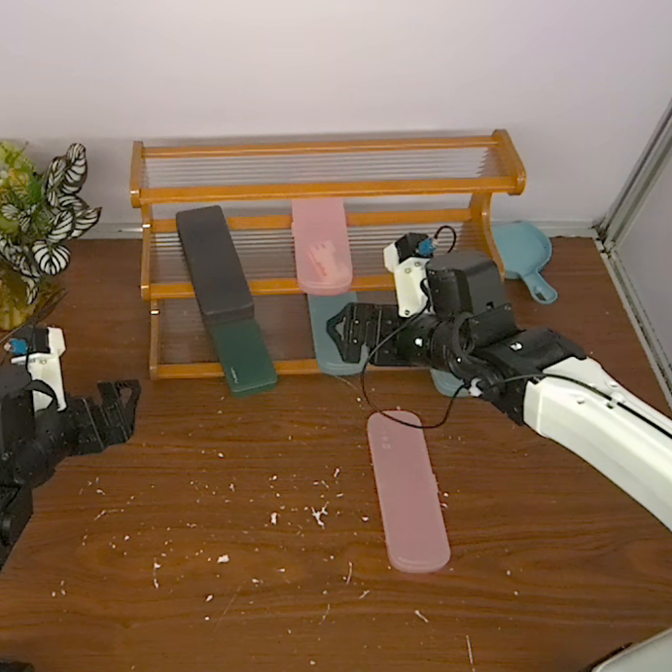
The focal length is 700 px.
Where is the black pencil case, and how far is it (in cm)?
(224, 291), 94.2 cm
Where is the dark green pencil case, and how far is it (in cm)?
(247, 362), 103.0 cm
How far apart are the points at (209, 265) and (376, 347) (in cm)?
29.6
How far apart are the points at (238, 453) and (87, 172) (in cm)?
45.2
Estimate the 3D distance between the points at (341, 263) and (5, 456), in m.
0.51
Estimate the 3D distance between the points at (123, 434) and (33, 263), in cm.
27.4
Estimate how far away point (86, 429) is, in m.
0.74
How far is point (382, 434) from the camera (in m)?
0.96
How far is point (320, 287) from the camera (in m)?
0.94
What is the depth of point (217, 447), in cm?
96.9
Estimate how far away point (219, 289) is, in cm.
94.3
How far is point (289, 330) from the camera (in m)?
1.05
